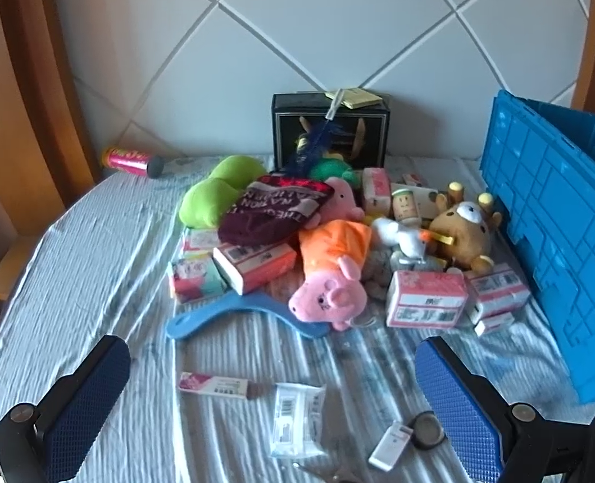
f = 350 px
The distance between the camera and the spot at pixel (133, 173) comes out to 91 centimetres.
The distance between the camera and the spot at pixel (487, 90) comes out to 84 centimetres.
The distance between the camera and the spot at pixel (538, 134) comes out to 48 centimetres.
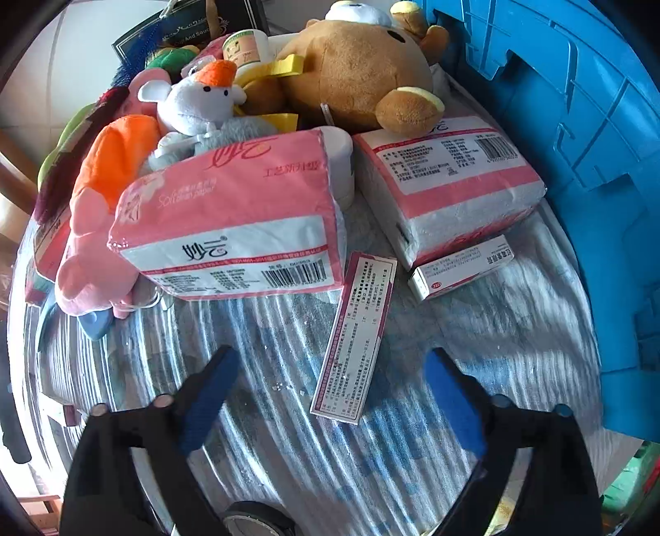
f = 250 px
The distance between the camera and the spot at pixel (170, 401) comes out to 6 centimetres.
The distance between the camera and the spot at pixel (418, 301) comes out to 19 centimetres.
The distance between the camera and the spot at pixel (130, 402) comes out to 15 centimetres.
